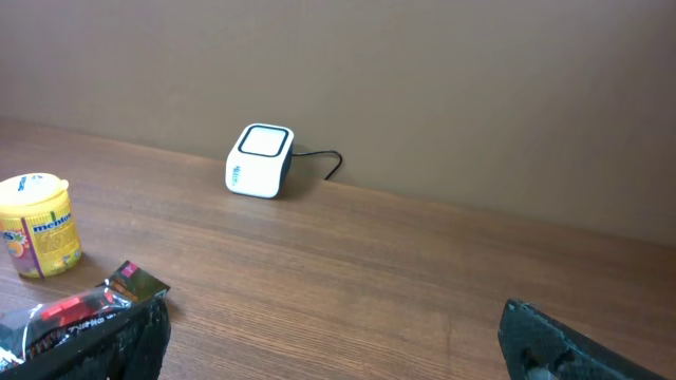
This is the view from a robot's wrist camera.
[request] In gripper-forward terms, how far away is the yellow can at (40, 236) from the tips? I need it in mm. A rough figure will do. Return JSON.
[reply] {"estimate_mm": 201}
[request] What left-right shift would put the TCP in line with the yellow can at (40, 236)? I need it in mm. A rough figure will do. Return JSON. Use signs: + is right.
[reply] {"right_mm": -282}
